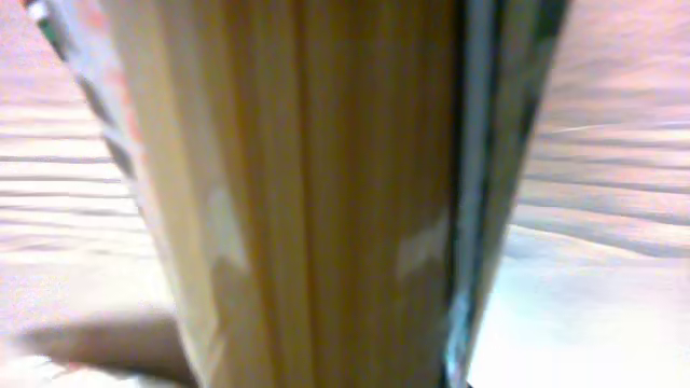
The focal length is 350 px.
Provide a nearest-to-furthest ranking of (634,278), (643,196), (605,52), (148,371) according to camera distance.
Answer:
(605,52)
(643,196)
(634,278)
(148,371)

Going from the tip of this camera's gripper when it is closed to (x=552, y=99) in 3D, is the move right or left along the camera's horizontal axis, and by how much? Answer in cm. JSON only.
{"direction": "right", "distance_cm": 9.3}

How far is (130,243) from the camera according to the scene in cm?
18.7

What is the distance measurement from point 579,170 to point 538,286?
7.0 cm

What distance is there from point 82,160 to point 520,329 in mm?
257

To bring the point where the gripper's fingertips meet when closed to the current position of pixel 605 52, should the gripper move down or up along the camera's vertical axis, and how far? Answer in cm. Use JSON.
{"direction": "up", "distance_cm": 9.5}

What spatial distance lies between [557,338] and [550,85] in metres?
0.155

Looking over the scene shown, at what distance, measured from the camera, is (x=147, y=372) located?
0.226 metres

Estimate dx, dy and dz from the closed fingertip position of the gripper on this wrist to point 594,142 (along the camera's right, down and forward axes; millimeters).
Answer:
(118, -58, 69)

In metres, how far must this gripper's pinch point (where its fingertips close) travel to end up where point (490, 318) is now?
0.146

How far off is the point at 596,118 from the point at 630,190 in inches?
1.77

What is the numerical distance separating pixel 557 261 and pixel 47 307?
295 mm

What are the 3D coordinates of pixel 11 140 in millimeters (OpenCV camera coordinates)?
(-160, -26, 165)

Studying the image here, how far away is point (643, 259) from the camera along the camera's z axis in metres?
0.190

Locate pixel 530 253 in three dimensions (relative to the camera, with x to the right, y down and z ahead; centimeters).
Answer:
(9.9, 3.2, 18.9)

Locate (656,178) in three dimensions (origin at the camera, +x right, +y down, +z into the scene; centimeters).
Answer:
(15.3, -0.8, 17.1)

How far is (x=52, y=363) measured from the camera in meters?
0.223

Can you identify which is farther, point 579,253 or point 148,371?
point 148,371

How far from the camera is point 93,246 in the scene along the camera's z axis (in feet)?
0.616

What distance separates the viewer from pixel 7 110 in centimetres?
15.9

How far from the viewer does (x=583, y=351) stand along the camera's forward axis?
0.218m

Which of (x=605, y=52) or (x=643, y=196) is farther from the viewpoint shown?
(x=643, y=196)

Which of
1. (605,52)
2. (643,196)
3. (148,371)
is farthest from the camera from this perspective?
(148,371)

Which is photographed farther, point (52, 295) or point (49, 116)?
point (52, 295)

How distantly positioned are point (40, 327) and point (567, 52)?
32.1 cm

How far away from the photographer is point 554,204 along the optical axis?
6.97 inches

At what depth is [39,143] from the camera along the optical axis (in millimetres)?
165
